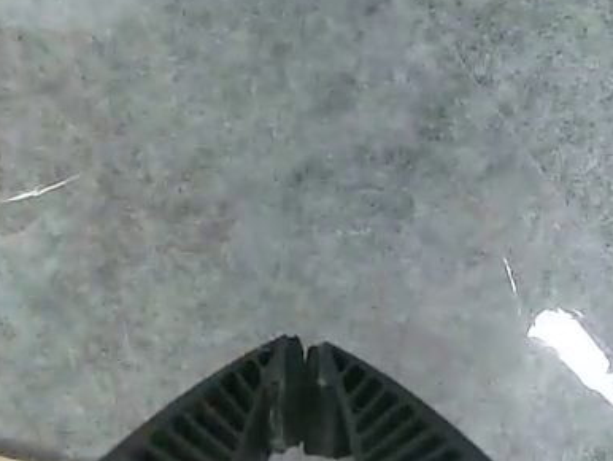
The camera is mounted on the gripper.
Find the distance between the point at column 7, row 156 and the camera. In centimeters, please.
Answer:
Close to 23.8 centimeters.
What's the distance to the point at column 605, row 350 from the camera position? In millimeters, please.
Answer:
Approximately 232 millimeters.
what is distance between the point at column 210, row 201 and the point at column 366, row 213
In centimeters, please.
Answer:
Approximately 5.1 centimeters.
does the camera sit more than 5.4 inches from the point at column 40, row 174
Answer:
Yep.
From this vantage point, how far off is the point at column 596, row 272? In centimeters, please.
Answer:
I'd estimate 22.8 centimeters.
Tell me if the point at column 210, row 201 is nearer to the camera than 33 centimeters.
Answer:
Yep.
